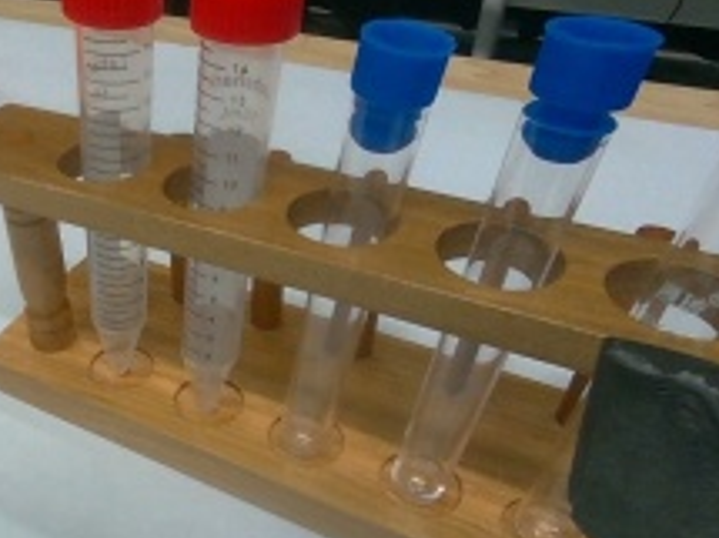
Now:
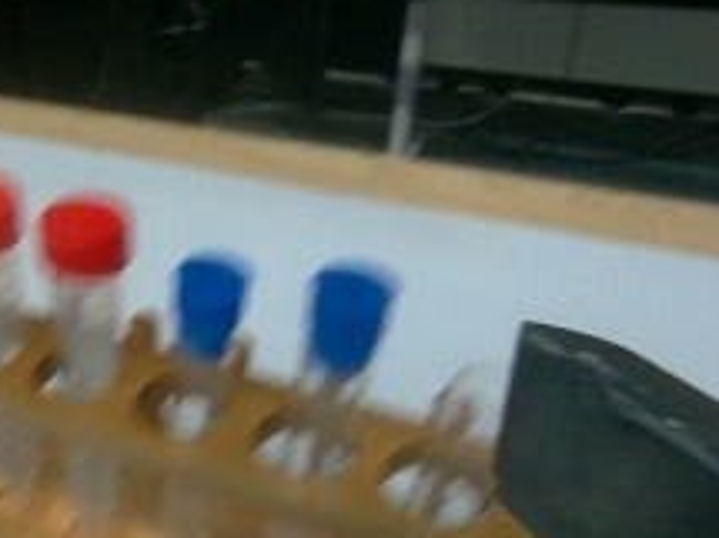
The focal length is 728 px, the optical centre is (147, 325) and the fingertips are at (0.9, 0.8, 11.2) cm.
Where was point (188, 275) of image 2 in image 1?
[377, 37]
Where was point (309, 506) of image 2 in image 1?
[520, 310]
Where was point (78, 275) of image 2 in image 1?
[234, 48]
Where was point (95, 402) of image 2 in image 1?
[233, 215]
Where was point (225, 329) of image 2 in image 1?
[421, 99]
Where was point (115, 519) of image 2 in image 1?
[230, 382]
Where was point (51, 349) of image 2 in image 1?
[181, 162]
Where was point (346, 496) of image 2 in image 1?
[566, 304]
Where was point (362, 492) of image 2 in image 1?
[587, 300]
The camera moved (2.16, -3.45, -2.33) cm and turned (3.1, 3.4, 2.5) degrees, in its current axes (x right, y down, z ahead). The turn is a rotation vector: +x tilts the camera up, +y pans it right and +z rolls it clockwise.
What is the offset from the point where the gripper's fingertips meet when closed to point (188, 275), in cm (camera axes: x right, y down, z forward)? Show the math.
In image 1: (377, 37)
Lens distortion: small
Without the rotation = (377, 37) rotated by (-3.1, -3.4, -2.5) degrees = (315, 77)
Disparity in y = 77 - 275 = -198 px
Pixels from centre = 77 - 325 = -248 px
Depth = (focal length * move down - pixels from centre * move ahead) / disparity = (728 * (-3.45) - (-248) * (-2.33)) / (-198) = (-2511.6 - 577.84) / (-198) = -3089.44 / (-198) = 15.6 cm
Right of the camera = (x - centre x) * depth / focal length = (188 - 147) * 15.6 / 728 = 0.9 cm
Down from the camera = (y - centre y) * depth / focal length = (275 - 325) * 15.6 / 728 = -1.1 cm
Offset = (right, down, depth) - fingertips = (0.9, -1.1, 15.6) - (0.9, 0.8, 11.2) = (0.0, -1.9, 4.4) cm
If I closed now, would that point be between the fingertips? no
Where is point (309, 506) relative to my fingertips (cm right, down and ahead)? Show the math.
In image 1: (520, 310)
Lens distortion: small
Without the rotation = (520, 310) rotated by (-3.1, -3.4, -2.5) degrees = (467, 334)
Disparity in y = 334 - 506 = -172 px
Pixels from centre = 334 - 325 = 9 px
Depth = (focal length * move down - pixels from centre * move ahead) / disparity = (728 * (-3.45) - 9 * (-2.33)) / (-172) = (-2511.6 - (-20.97)) / (-172) = -2490.63 / (-172) = 14.5 cm
Right of the camera = (x - centre x) * depth / focal length = (309 - 147) * 14.5 / 728 = 3.2 cm
Down from the camera = (y - centre y) * depth / focal length = (506 - 325) * 14.5 / 728 = 3.6 cm
Offset = (right, down, depth) - fingertips = (3.2, 3.6, 14.5) - (0.9, 0.8, 11.2) = (2.3, 2.8, 3.3) cm
If I closed now, would that point be between the fingertips? no
